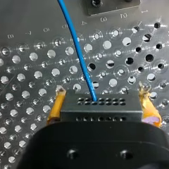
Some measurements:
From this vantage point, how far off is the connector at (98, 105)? ~4.5 in
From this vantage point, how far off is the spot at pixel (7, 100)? ~9.9 in
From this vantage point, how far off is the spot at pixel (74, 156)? ~3.0 in
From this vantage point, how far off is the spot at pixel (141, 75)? ~8.6 in
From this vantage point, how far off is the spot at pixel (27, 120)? ~10.0 in
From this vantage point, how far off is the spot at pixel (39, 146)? ~3.1 in
